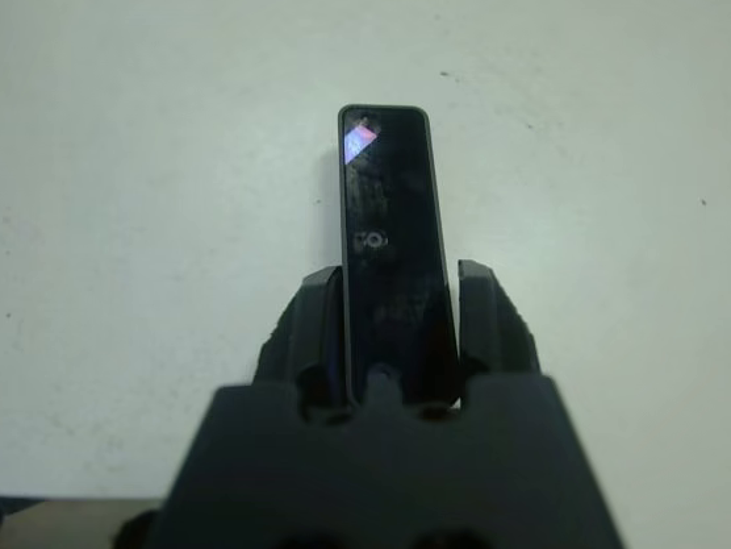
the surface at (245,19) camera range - 167 millimetres
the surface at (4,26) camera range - 162 millimetres
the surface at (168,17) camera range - 166 millimetres
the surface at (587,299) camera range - 135 millimetres
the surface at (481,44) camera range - 169 millimetres
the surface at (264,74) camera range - 159 millimetres
